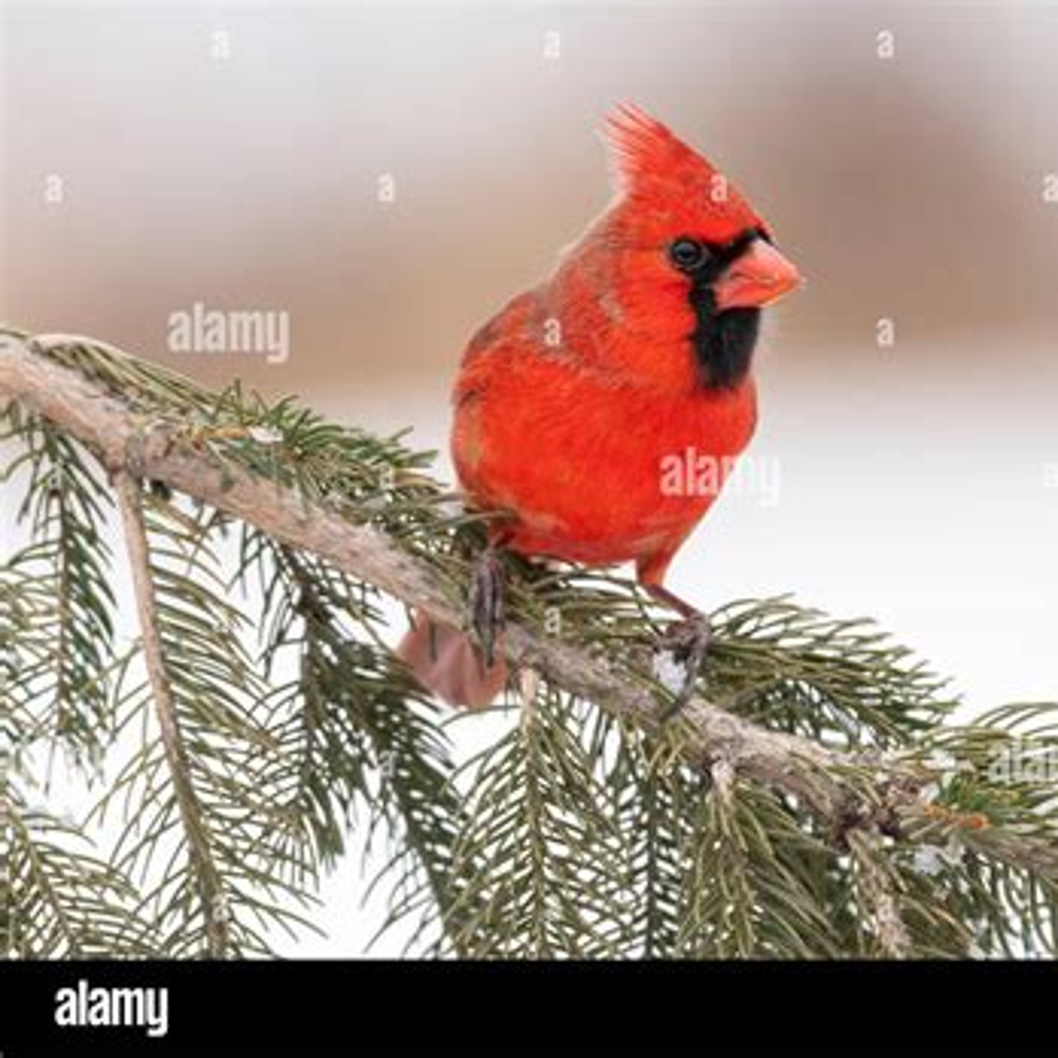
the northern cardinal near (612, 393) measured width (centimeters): 7.2
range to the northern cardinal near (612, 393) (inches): 27.3
